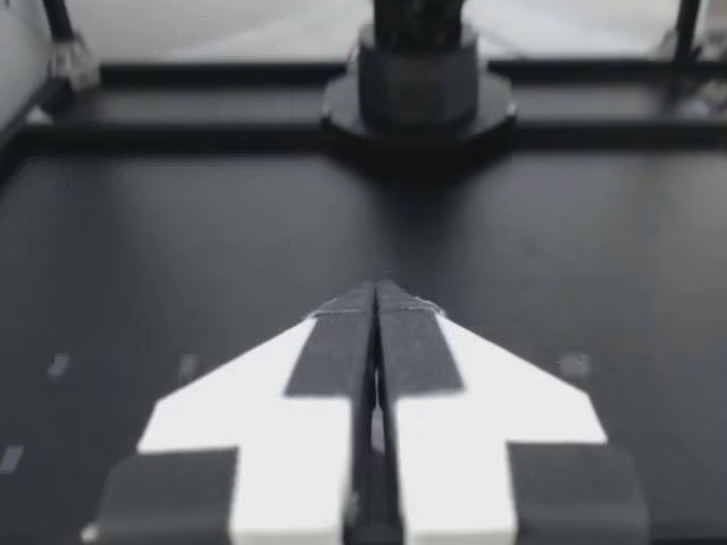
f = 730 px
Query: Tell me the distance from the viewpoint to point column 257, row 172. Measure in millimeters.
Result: 721
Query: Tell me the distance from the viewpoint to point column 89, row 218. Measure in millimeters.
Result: 663
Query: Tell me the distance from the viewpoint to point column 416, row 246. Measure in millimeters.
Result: 604
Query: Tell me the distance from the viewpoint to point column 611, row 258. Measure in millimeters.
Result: 579
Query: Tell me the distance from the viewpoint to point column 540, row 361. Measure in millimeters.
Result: 490
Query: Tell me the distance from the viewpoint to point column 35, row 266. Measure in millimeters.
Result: 605
